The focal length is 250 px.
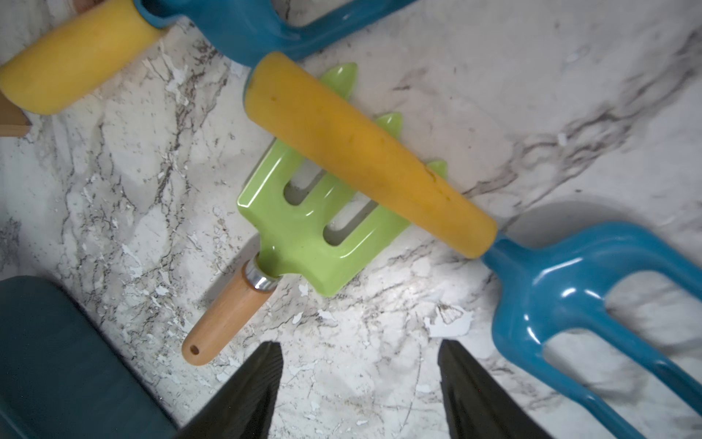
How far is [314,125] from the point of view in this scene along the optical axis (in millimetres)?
80

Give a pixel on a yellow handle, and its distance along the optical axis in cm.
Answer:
(365,160), 8.3 cm

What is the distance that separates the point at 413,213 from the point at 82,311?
0.313 metres

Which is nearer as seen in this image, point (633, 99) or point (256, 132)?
point (633, 99)

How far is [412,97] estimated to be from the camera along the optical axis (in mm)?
99

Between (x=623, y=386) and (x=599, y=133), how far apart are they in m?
0.112

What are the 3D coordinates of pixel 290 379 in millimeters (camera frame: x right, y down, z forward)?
(-44, 109, 177)

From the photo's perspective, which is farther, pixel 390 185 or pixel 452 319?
pixel 452 319

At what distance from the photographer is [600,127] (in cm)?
8.7

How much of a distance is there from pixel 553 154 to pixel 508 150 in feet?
0.051

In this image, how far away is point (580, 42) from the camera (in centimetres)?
8.1

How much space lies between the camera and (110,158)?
154mm

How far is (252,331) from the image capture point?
0.171 metres

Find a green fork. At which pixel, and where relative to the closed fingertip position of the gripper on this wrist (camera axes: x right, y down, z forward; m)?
[303,232], offset (-0.025, -0.044, 0.029)

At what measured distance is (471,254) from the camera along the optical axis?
0.095 metres

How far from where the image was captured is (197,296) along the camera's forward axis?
0.573 feet

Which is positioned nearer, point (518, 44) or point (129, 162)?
point (518, 44)

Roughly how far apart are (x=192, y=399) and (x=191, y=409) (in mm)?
15

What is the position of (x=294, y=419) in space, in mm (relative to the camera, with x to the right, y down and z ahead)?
(-45, 146, 191)
